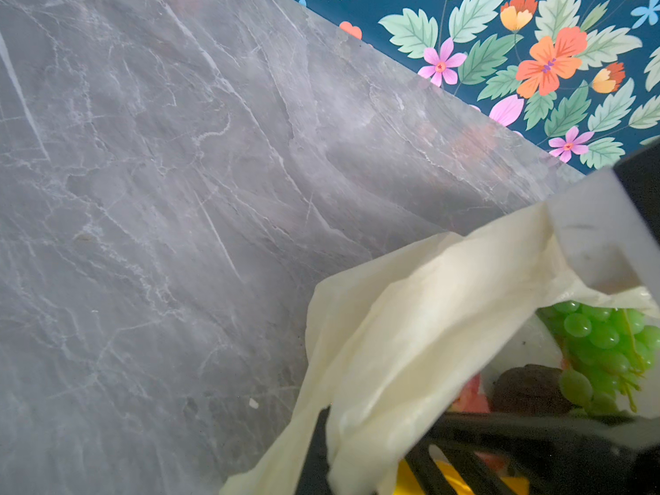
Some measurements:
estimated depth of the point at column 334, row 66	33.3 cm.
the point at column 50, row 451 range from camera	12.9 cm.
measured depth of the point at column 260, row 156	24.0 cm.
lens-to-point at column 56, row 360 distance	14.3 cm.
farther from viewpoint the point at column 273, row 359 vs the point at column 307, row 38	The point at column 307, row 38.
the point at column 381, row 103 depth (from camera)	33.5 cm.
